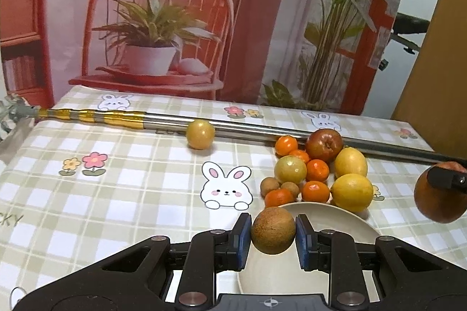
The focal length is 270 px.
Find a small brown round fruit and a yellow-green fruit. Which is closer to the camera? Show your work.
Small brown round fruit: at (273, 230), depth ≈ 13.3 cm
Yellow-green fruit: at (351, 191), depth ≈ 35.2 cm
Compare the depths: 13.3 < 35.2
Closer to the camera: small brown round fruit
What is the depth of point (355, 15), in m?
0.702
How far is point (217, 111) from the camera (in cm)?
53.3
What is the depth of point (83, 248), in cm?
22.7
